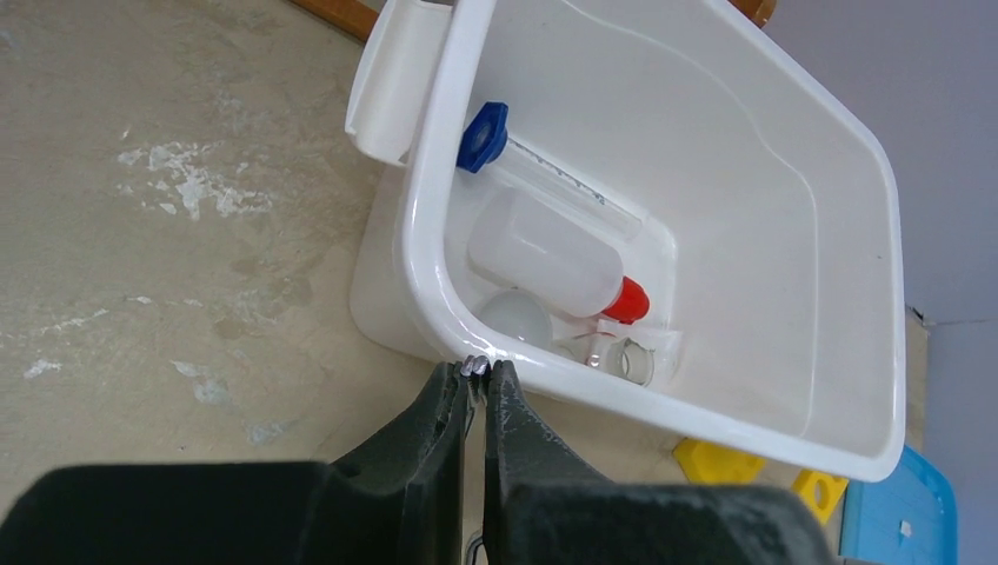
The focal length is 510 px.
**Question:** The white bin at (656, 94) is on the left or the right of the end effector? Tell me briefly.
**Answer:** Right, as far as I can tell.

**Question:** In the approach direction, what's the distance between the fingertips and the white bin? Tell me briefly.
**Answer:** Still 0.236 meters.

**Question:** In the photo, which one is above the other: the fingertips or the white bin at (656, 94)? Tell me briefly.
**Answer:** The white bin at (656, 94) appears above the fingertips in the photo.

